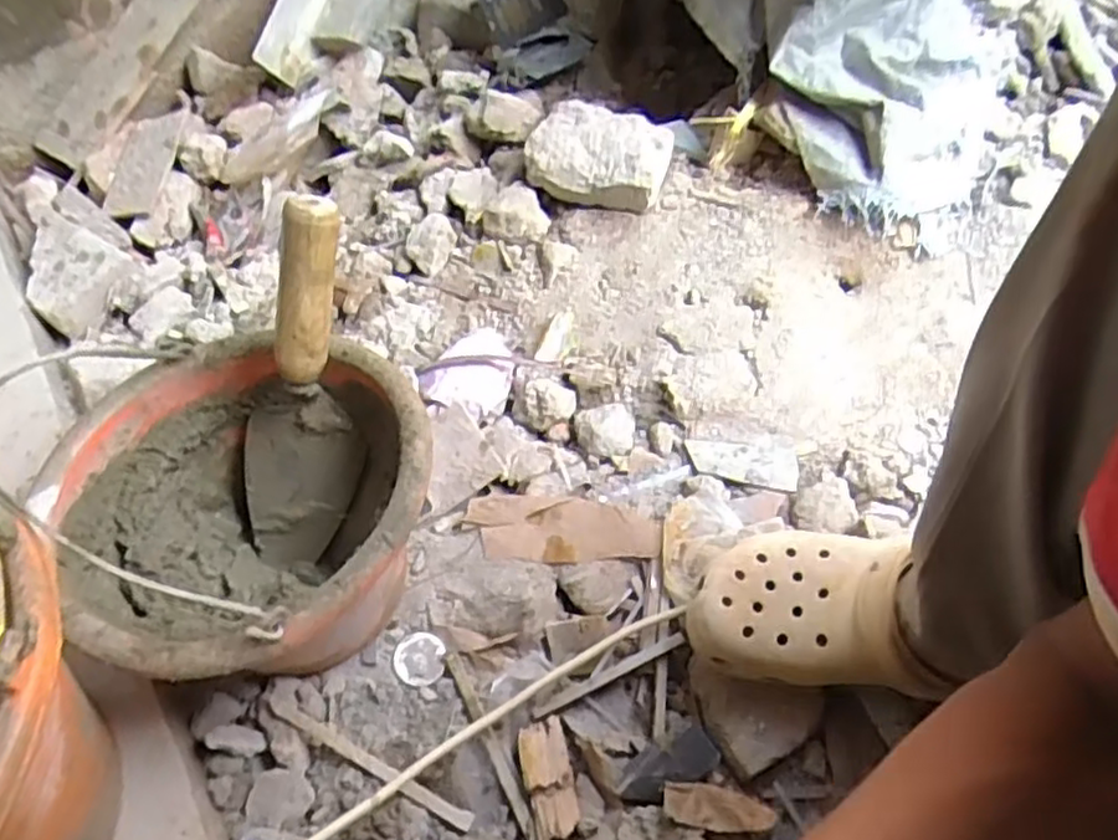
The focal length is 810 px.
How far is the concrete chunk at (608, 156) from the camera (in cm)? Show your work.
Edge pixels: (525, 139), (666, 173)
Real size ≈ 14.5 cm
Apparent size = sqrt((666 - 525)^2 + (173 - 139)^2) = 145 px
Depth = focal length * real size / apparent size = 810 * 14.5 / 145 = 81.0 cm
